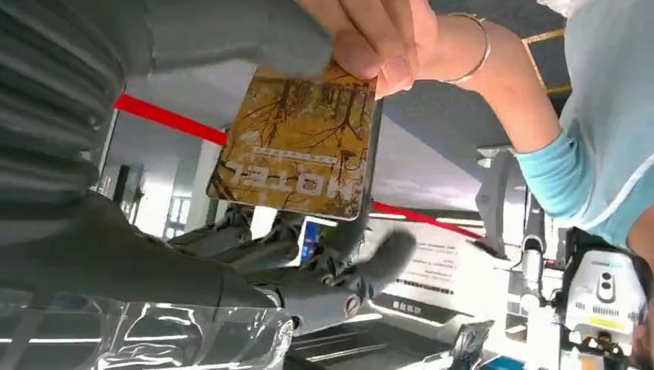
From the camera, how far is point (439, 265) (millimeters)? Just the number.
6796
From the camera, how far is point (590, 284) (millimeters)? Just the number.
1434
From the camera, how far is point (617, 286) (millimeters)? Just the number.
1384
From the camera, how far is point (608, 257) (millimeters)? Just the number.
1417
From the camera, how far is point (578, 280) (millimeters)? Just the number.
1463
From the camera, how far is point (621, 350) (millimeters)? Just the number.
1384
